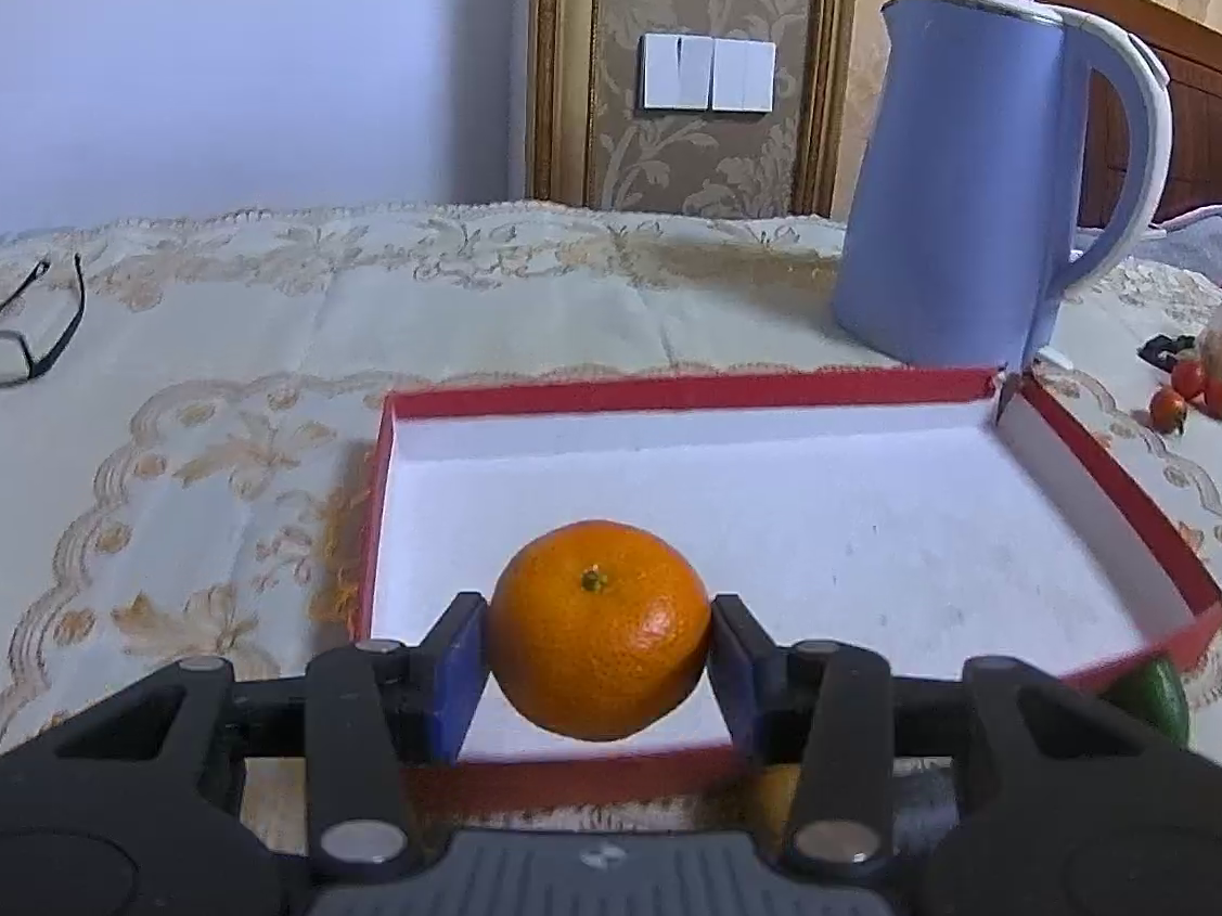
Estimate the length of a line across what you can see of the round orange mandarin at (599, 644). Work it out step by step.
Physical size ~ 4.0 cm
Opposite edges: (599, 519), (599, 742)
Size in the image = 742 - 519 = 223 px
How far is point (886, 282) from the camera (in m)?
0.478
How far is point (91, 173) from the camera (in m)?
0.826
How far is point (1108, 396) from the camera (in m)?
0.460
